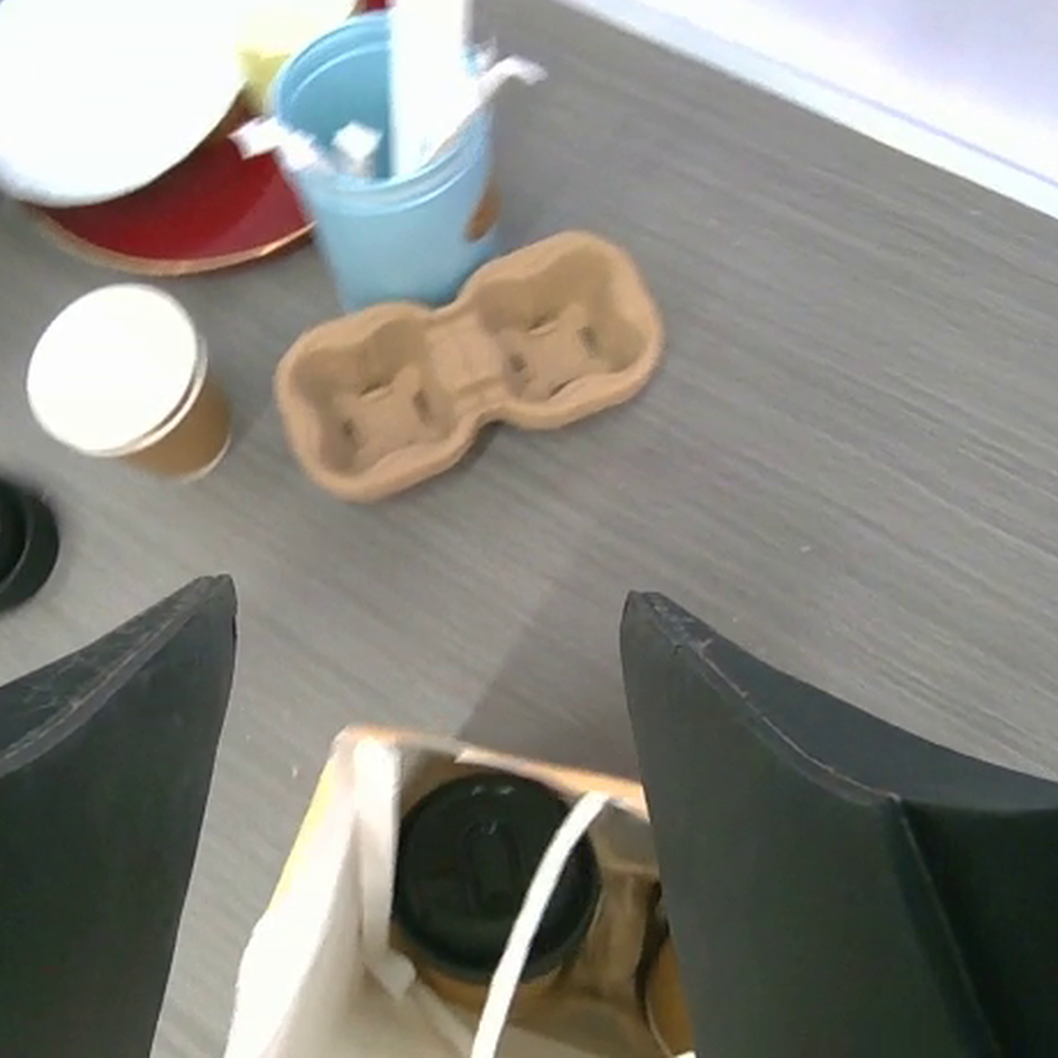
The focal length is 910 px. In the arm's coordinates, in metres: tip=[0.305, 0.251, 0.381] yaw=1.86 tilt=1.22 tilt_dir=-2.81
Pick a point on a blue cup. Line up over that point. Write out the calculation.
Blue cup: pixel (409, 238)
Spot straight below the gripper: (514, 758)
Offset right in the picture ~ -0.046 m
Offset up in the picture ~ 0.253 m
Picture right, in the arm's axes = (cos(yaw), sin(yaw)) = (cos(1.86), sin(1.86)) = (-0.285, 0.958)
Picture up, in the arm's axes = (-sin(yaw), cos(yaw)) = (-0.958, -0.285)
Move = offset right * picture right + offset up * picture up = -0.046 * (-0.285, 0.958) + 0.253 * (-0.958, -0.285) = (-0.229, -0.116) m
New position = tip + move = (0.305, 0.251) + (-0.229, -0.116) = (0.076, 0.135) m
Distance to move = sqrt((-0.229)**2 + (-0.116)**2) = 0.257 m
Lined up to begin with (within 0.02 m)? 0.257 >= 0.02, so no
